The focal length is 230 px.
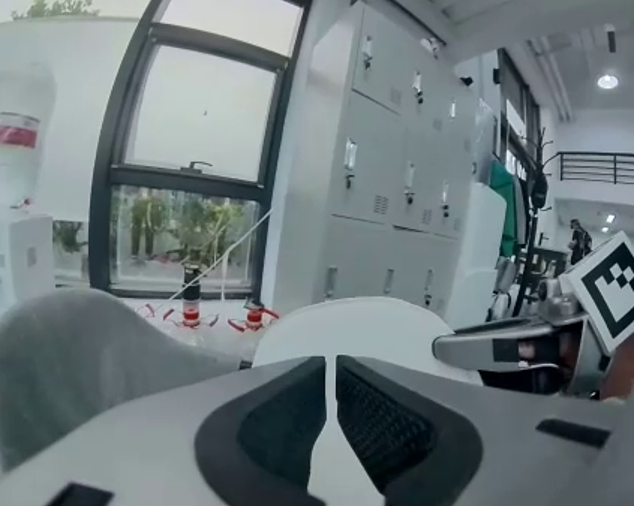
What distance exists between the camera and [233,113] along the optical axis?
1.216 meters

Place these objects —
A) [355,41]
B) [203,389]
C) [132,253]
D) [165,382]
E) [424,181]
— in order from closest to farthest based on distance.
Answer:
[203,389] → [165,382] → [355,41] → [424,181] → [132,253]

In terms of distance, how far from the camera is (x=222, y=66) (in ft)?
3.630

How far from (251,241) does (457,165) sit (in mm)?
1353

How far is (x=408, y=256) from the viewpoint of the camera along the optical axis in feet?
3.270

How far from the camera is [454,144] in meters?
1.022

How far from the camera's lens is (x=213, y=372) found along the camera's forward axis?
44.0 centimetres

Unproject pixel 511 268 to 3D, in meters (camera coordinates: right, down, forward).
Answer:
(2.377, 0.212, 2.229)

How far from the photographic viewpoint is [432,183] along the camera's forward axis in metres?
0.982

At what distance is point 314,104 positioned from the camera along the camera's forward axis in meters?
0.918

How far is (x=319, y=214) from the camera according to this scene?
2.561 ft

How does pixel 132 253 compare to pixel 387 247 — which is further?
pixel 132 253

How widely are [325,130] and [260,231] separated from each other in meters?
0.822

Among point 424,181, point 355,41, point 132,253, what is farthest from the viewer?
point 132,253

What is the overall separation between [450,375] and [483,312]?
5.527ft

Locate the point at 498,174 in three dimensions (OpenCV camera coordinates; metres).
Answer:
(1.639, -0.713, 1.635)

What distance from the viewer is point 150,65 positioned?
92.3 cm

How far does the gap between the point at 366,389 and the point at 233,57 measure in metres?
1.731

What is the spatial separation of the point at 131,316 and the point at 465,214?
1.508 m

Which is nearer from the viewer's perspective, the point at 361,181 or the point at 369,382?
the point at 369,382

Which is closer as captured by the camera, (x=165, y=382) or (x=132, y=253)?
(x=165, y=382)

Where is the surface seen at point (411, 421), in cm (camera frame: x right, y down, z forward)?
(3.0, 5.5, 6.1)

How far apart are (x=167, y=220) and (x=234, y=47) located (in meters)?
1.160
